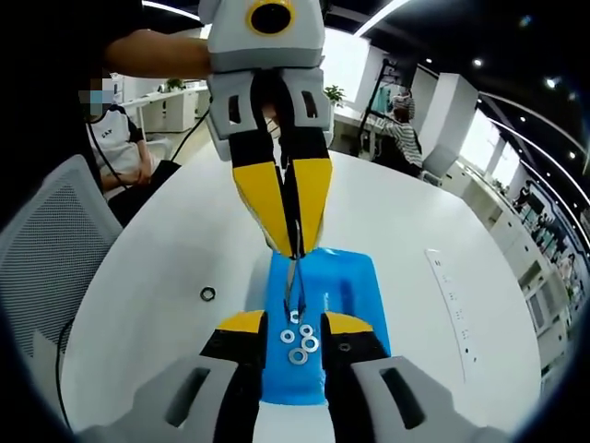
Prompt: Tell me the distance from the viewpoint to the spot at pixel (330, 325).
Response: Approximately 3.5 inches

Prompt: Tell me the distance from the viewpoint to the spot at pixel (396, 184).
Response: Approximately 23.3 inches

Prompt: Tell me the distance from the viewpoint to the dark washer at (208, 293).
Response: Approximately 8.1 inches

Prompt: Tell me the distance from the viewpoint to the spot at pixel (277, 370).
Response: Approximately 6.1 inches

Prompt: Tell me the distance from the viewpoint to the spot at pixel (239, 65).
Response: Approximately 3.7 inches

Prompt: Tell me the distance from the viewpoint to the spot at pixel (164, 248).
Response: Approximately 9.1 inches

